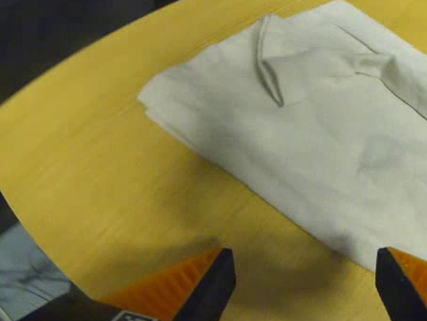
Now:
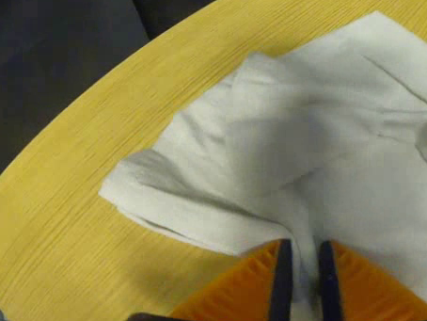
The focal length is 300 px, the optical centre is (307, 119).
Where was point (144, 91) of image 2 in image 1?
[201, 23]
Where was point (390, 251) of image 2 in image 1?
[387, 124]
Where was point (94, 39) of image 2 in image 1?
out of view
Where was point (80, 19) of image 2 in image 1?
out of view
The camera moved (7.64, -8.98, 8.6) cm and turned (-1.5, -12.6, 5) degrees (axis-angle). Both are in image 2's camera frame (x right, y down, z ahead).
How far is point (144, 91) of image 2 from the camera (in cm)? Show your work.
Same point in image 1: (201, 23)
Lens distortion: too large to triangulate
Depth ≈ 21.8 cm
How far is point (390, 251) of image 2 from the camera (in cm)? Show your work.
Same point in image 1: (387, 124)
Lens distortion: too large to triangulate
Depth ≈ 14.3 cm
